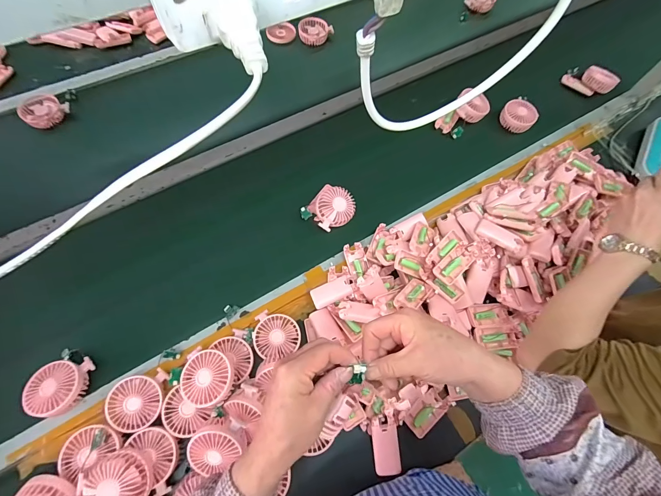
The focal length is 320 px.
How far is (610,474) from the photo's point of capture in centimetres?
26.4

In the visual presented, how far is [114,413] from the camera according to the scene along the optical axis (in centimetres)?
54.5

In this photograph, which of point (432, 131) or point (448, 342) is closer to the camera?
point (448, 342)

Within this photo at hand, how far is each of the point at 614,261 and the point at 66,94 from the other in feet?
4.128

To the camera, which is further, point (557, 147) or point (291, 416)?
point (557, 147)

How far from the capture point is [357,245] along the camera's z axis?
2.344 feet

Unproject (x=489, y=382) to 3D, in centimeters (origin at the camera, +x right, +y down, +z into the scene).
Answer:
(13.7, 11.6, 27.8)

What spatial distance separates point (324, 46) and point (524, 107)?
62.9 cm

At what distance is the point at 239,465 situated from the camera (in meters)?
0.278

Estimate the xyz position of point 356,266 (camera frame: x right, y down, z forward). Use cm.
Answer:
(5.7, 3.9, 70.0)

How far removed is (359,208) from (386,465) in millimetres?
564

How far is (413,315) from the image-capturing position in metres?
0.301

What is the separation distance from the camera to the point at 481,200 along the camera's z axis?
0.768m

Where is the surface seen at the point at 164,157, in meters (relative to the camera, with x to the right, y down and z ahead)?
(-0.084, -0.046, 0.163)

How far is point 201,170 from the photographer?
81.0 centimetres

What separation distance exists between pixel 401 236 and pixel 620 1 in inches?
51.98

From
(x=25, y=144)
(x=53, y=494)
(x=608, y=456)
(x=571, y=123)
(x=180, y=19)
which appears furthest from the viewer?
(x=571, y=123)

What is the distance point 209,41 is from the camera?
0.169 m

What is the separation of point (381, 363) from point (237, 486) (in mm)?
157

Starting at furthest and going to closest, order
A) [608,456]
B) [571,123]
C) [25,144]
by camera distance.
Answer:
[571,123]
[25,144]
[608,456]

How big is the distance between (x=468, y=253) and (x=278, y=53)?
0.861 metres

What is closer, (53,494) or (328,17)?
(53,494)

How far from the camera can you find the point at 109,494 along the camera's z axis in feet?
1.549
